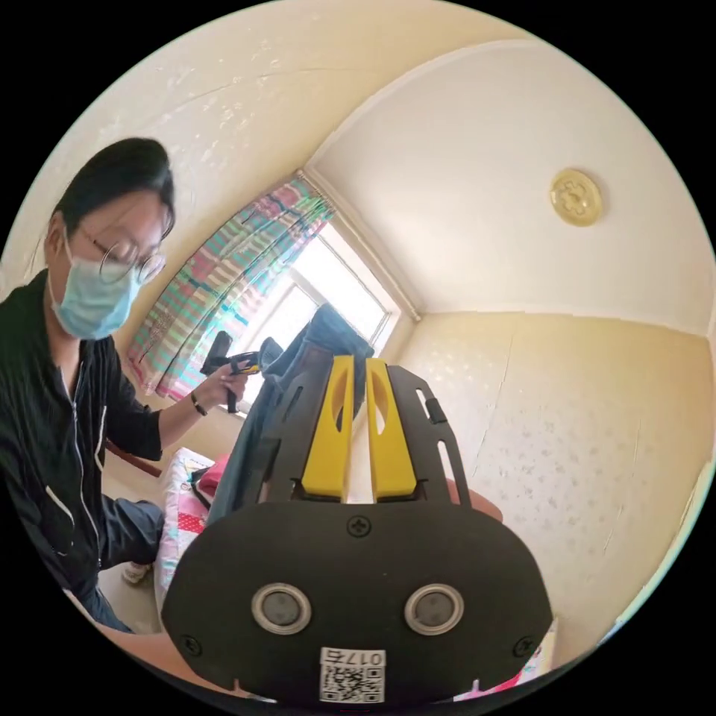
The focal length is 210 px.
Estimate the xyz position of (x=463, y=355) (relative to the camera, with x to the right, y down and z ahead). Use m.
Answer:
(1.203, -0.116, 2.231)

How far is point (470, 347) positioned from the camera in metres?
2.207

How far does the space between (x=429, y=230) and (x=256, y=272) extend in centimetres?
166.4

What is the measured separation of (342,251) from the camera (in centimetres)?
227.6

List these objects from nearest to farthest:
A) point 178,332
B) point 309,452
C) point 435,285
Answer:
point 309,452 → point 178,332 → point 435,285

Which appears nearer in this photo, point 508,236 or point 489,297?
point 508,236

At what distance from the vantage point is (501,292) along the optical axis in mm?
1918

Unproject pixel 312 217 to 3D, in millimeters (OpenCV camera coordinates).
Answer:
(-445, -1420, 1699)

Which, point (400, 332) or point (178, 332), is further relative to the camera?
point (400, 332)

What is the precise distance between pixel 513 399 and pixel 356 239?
2.337 m

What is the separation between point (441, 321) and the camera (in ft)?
8.883

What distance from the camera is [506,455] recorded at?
1.450 m

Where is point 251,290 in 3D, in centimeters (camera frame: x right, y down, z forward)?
(-85.0, -59.6, 148.6)

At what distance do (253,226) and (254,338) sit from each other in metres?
1.005

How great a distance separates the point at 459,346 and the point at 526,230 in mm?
1454

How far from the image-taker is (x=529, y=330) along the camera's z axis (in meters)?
1.766

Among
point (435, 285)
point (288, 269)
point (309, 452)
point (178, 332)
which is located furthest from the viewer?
point (435, 285)

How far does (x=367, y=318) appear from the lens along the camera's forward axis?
9.349 ft

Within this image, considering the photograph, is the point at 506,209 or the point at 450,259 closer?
the point at 506,209

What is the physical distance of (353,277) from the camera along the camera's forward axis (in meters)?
2.580

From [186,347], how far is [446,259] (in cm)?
250.2

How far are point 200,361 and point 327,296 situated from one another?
155.9 centimetres

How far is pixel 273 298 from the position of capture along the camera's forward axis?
1.907 meters
